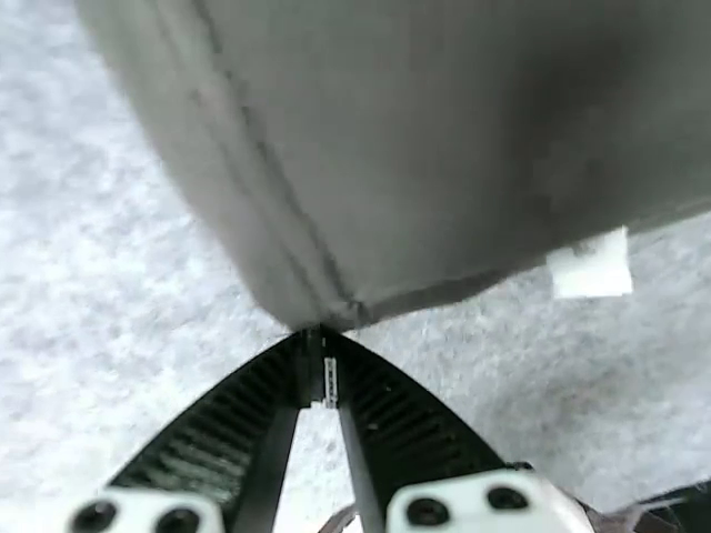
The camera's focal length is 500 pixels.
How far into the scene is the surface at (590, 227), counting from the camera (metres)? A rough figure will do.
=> 0.13
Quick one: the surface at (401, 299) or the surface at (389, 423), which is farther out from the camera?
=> surface at (401, 299)
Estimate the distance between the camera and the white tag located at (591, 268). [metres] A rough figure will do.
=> 0.14
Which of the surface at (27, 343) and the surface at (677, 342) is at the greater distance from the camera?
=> surface at (677, 342)
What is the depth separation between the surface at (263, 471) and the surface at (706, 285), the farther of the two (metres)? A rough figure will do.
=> 0.06
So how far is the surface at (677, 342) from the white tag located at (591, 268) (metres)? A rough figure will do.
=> 0.06
